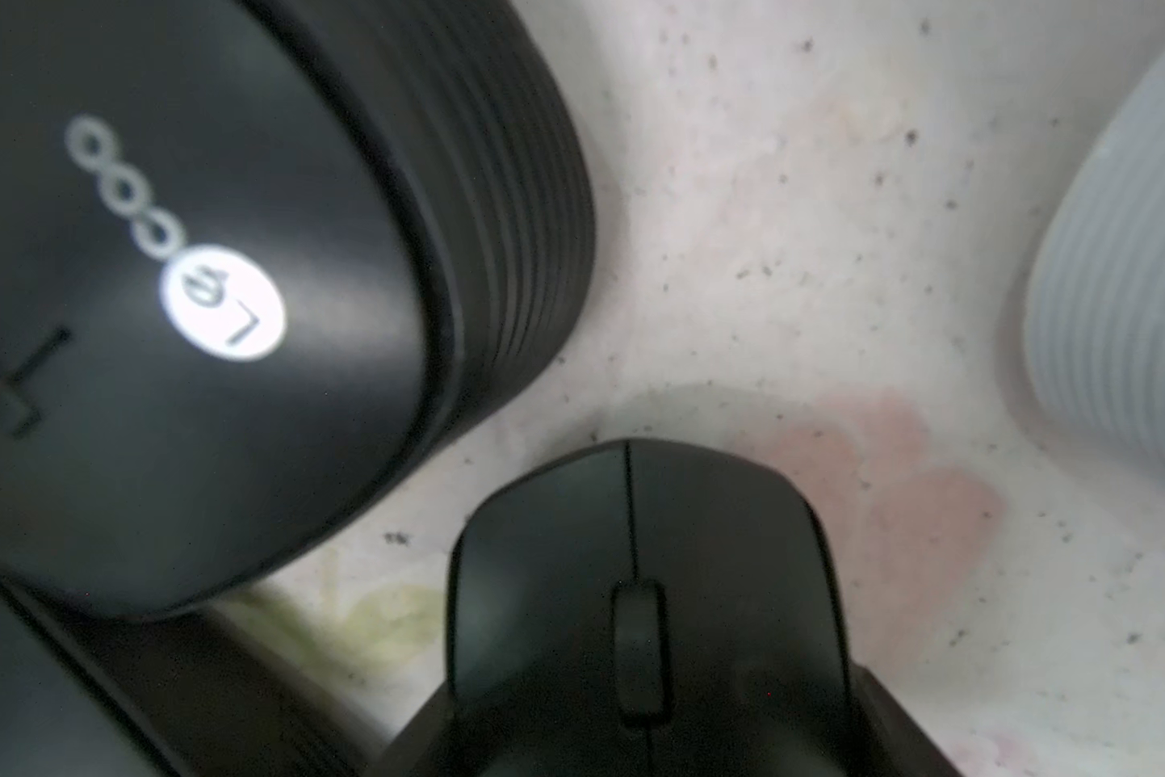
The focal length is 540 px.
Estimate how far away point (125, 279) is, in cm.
4.7
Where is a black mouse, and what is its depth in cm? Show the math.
Location: (655, 735)
Endpoints: (447, 662), (848, 662)
Apparent size = 848 - 447 = 401 px
Actual size ~ 5.3 cm
Distance = focal length * actual size / apparent size = 540 * 5.3 / 401 = 7.1 cm
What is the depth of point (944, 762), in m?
0.070
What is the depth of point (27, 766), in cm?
7.5
